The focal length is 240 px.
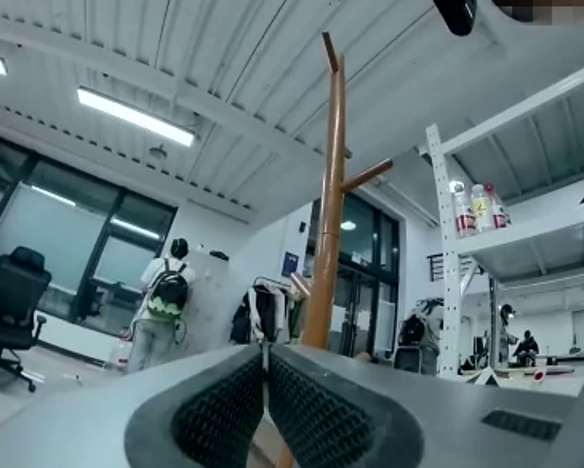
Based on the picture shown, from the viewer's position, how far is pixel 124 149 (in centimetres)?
285.5

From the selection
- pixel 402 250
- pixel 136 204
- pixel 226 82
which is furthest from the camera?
pixel 402 250

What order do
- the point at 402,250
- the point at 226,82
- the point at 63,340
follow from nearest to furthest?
the point at 226,82 < the point at 63,340 < the point at 402,250

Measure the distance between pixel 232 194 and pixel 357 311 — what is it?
11.625 feet

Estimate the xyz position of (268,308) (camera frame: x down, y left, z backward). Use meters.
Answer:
(1.085, 0.337, -3.414)

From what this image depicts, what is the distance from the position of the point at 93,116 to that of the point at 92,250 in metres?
1.90

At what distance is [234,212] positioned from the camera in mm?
3804

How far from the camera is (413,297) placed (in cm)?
537.1

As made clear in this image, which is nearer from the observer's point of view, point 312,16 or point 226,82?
point 312,16

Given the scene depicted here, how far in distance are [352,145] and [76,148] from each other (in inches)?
148.73

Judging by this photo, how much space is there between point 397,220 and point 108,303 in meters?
6.28

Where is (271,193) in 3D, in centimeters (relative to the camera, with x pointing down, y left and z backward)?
(-59.3, 29.7, -345.2)

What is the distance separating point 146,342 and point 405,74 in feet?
10.52

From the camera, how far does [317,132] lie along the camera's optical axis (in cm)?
229.1

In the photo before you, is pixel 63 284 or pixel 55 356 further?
pixel 63 284

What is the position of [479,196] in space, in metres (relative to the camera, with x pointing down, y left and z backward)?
(-0.124, -0.643, -0.729)

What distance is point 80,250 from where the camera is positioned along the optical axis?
9.012ft

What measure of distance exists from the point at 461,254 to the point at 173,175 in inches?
143.36

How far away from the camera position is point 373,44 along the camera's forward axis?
1432 mm

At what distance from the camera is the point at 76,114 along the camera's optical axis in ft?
7.19

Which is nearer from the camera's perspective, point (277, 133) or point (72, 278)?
point (277, 133)

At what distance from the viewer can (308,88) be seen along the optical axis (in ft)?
6.08

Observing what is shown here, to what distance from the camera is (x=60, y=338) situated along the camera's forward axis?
2.21 meters
